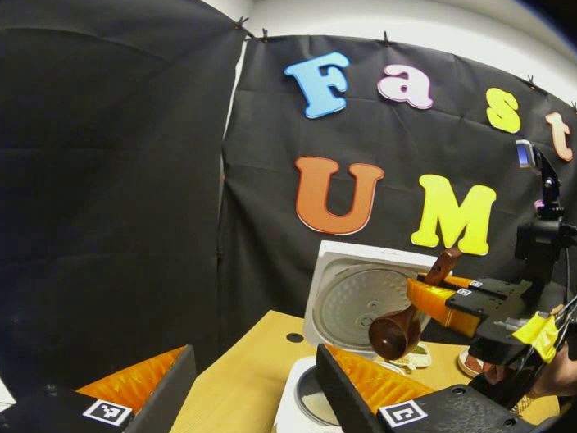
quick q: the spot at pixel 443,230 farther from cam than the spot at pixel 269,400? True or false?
True.
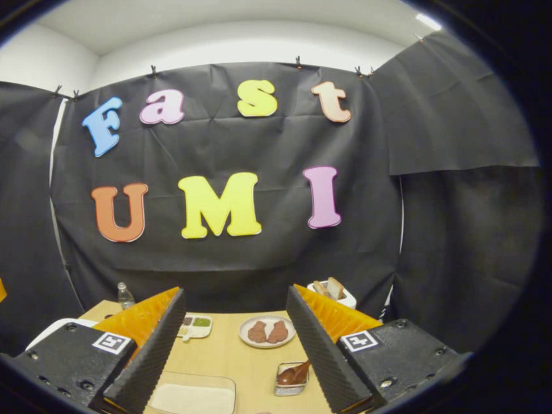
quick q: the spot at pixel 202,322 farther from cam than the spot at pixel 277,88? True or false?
False.
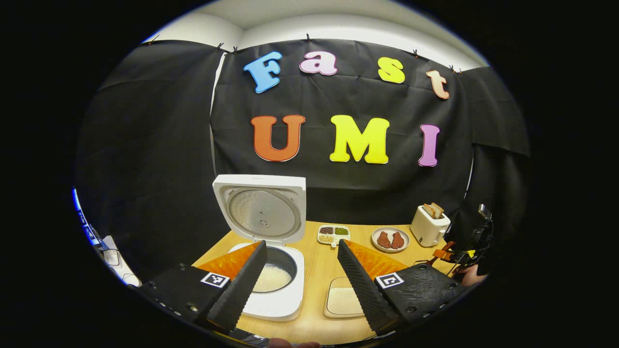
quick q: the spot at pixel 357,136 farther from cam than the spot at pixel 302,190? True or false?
True.
